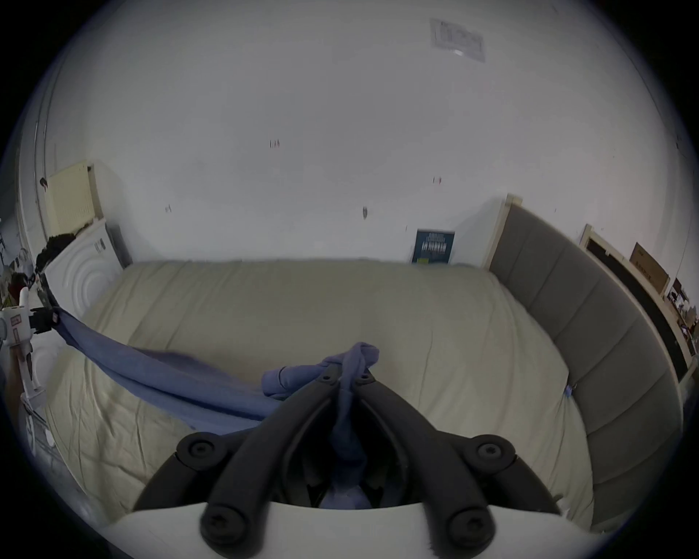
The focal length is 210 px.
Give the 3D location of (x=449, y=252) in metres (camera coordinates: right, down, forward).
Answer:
(0.451, -0.125, 0.862)

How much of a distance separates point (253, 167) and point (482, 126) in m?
0.90

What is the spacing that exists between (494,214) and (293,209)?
2.834 feet

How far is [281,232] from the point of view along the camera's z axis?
82.5 centimetres

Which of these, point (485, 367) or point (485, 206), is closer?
point (485, 367)

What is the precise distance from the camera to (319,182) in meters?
0.71

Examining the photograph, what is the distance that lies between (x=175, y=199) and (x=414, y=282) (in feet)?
3.73

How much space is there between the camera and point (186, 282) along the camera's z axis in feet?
2.21

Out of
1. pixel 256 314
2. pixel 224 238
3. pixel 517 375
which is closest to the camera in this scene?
pixel 517 375

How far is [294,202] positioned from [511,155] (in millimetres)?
927

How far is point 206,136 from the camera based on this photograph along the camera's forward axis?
0.57 metres

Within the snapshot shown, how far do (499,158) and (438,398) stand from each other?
88.1cm

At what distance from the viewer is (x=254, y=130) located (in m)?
0.58

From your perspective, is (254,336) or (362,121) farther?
(362,121)

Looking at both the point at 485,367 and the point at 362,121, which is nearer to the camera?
the point at 485,367

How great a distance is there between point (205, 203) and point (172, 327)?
557 mm

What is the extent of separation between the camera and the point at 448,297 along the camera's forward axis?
62.6cm

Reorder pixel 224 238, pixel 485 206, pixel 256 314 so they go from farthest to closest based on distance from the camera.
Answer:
pixel 224 238 > pixel 485 206 > pixel 256 314

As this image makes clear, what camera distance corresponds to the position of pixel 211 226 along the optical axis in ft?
2.63

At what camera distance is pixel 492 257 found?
0.77m

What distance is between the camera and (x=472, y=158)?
61.8 centimetres

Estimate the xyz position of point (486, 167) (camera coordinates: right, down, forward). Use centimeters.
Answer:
(54.5, -44.9, 63.0)

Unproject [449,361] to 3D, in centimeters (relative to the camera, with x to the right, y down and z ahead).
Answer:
(23.7, 19.5, 43.2)
